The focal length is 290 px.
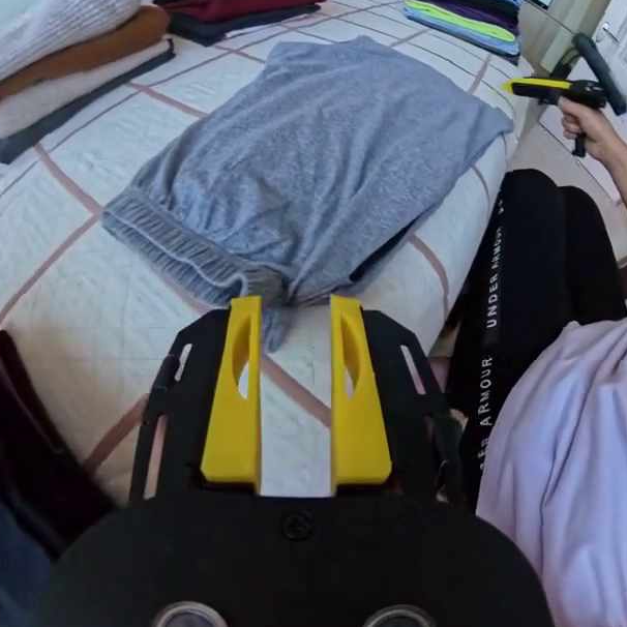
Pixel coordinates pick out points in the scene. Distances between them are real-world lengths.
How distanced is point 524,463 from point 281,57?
65.8cm

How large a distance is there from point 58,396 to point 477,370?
503 millimetres

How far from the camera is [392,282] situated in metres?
0.289

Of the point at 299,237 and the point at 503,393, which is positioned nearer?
the point at 299,237

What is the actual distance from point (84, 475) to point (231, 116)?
1.451 ft

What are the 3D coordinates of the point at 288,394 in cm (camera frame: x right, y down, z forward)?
(-2.1, 6.8, 23.8)

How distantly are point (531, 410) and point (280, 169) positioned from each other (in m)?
0.383

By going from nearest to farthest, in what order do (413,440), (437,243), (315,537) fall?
1. (315,537)
2. (413,440)
3. (437,243)

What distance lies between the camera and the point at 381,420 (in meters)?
0.076

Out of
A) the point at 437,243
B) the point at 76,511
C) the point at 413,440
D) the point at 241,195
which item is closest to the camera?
the point at 413,440

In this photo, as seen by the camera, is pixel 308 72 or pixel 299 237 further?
pixel 308 72

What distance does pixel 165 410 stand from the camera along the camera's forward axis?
7.2 cm

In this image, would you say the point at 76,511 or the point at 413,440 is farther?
the point at 76,511

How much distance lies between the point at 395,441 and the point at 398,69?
2.082 ft

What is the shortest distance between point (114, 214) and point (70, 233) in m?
0.103

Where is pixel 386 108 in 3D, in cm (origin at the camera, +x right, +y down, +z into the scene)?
(11.7, -30.5, 36.5)

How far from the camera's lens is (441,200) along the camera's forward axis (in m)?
0.308

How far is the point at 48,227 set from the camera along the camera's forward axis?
257 mm

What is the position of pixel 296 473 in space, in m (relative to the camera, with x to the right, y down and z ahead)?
(-0.012, 0.133, 0.220)

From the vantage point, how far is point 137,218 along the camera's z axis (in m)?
0.228

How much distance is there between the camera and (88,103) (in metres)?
0.329

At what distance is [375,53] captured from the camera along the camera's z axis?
1.432 feet

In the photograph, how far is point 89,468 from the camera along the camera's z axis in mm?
184
